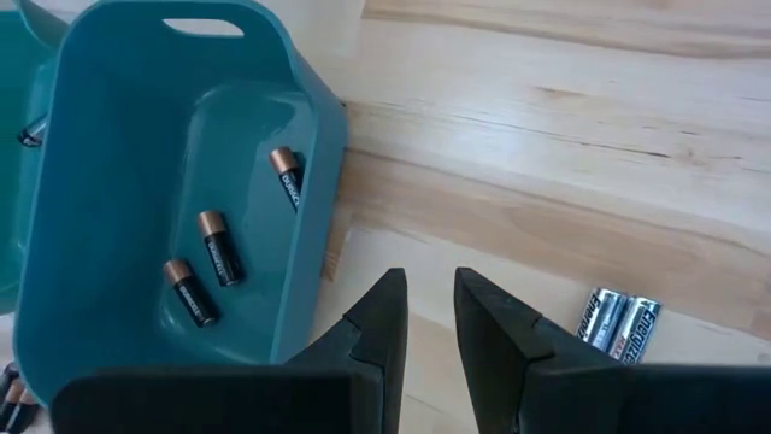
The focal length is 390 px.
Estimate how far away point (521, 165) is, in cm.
19.8
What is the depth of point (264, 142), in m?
0.250
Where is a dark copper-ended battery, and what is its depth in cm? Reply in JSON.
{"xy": [218, 241], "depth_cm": 24.6}
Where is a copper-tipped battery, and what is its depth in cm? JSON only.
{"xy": [181, 276], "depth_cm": 25.4}
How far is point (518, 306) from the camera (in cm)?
8.0
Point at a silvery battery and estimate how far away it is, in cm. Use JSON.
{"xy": [606, 303], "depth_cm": 17.5}
